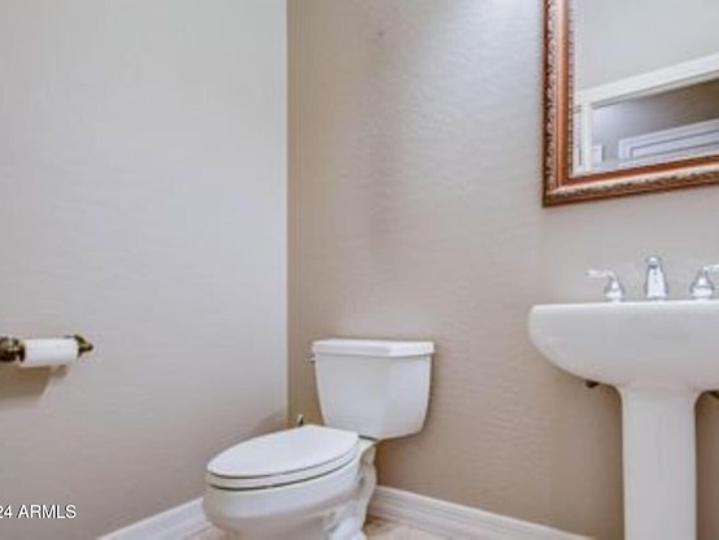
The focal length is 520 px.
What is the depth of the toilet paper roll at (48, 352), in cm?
135.1
